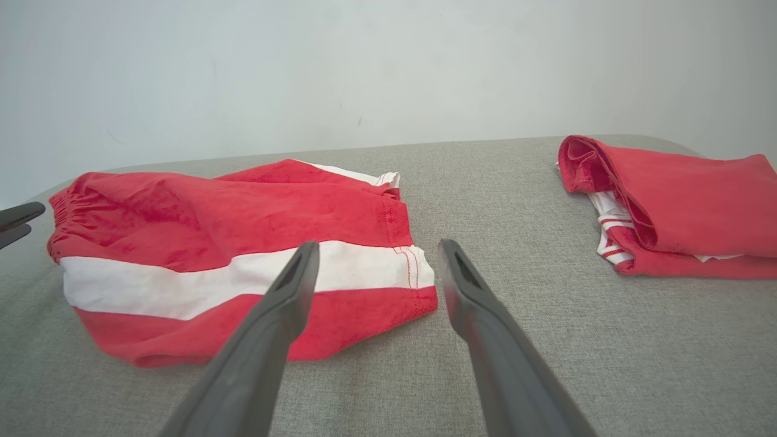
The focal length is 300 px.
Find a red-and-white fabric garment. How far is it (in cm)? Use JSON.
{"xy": [173, 243], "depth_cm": 23.3}
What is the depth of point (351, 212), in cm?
22.3
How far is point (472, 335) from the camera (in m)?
0.082
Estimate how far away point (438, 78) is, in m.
0.542
